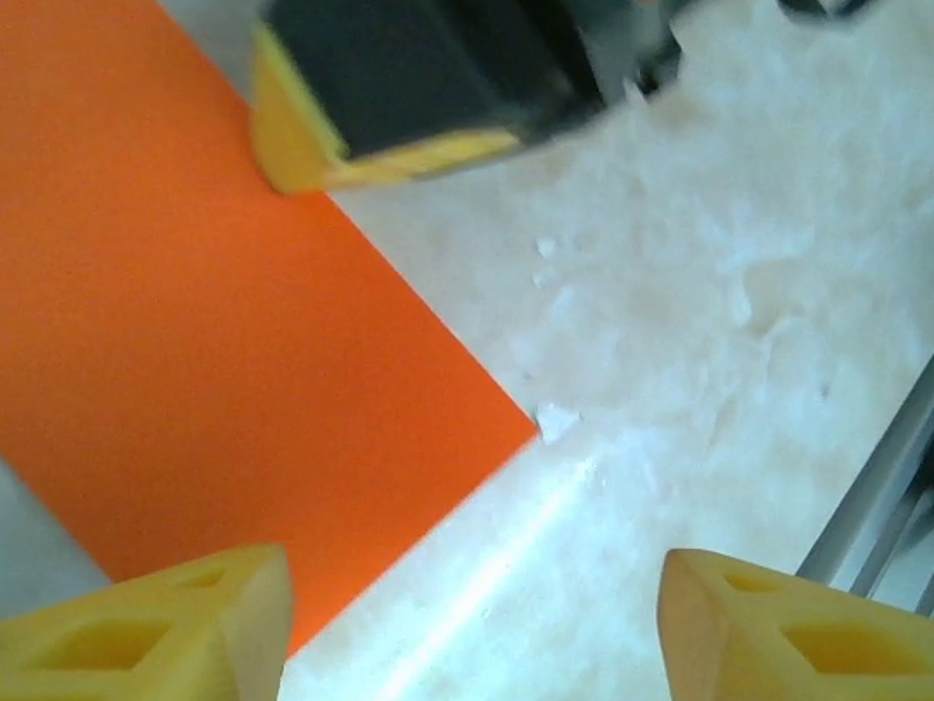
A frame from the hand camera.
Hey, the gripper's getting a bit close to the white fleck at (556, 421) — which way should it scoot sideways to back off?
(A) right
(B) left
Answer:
(B) left
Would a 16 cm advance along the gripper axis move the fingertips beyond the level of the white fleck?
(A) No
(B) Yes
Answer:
(B) Yes
